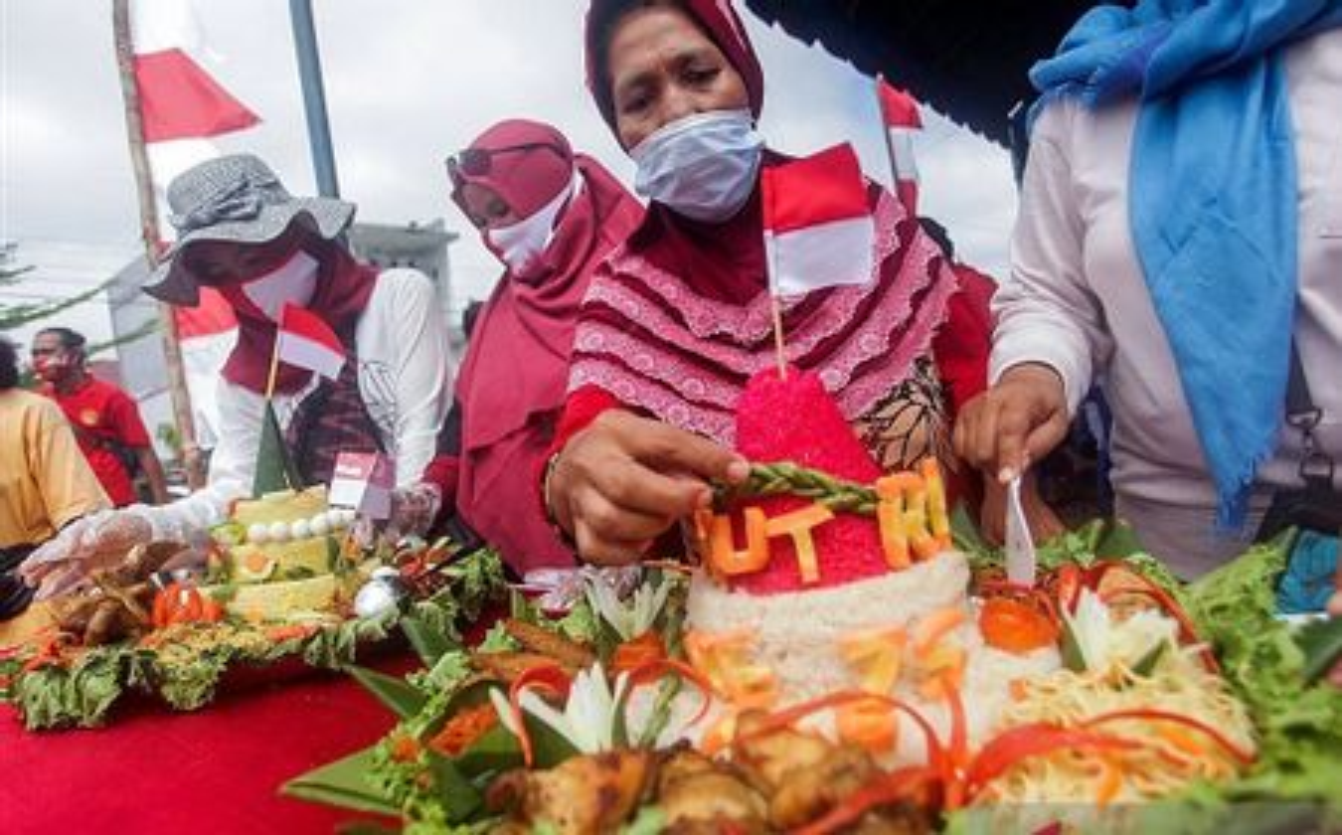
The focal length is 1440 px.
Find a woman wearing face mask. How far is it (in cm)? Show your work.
Location: (520, 323)
Opposite edges: (508, 562), (550, 126)
Span in pixels = √((550 − 508)² + (562 − 126)²) = 438 px
Actual span ≈ 70.1 cm
Distance = focal length × actual span / span in pixels = 1440 × 70.1 / 438 = 230.5 cm
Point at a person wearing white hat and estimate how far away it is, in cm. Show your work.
Location: (305, 404)
Opposite edges: (40, 597), (353, 207)
Span in pixels = √((353 − 40)² + (597 − 207)²) = 500 px
Actual span ≈ 78.6 cm
Distance = focal length × actual span / span in pixels = 1440 × 78.6 / 500 = 226.4 cm
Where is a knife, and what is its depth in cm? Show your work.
Location: (1018, 541)
Opposite edges: (1012, 478), (1024, 585)
Span in pixels = √((1024 − 1012)² + (585 − 478)²) = 108 px
Actual span ≈ 9.6 cm
Distance = focal length × actual span / span in pixels = 1440 × 9.6 / 108 = 128.0 cm
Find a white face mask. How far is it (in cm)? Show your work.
Location: (702, 165)
Opposite edges: (636, 183), (761, 147)
Span in pixels = √((761 − 636)² + (183 − 147)²) = 130 px
Actual span ≈ 14.2 cm
Distance = focal length × actual span / span in pixels = 1440 × 14.2 / 130 = 157.3 cm
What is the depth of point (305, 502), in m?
1.748
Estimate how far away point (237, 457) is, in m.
2.252
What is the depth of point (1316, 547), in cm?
129.8
